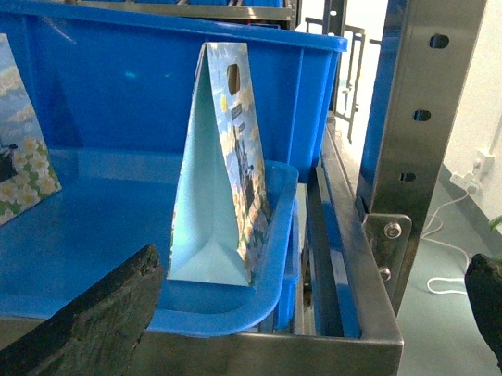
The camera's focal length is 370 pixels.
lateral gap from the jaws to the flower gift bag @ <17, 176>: left: 250 mm
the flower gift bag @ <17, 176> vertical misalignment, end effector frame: down: 98 mm
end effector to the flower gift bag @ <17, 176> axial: 208 mm
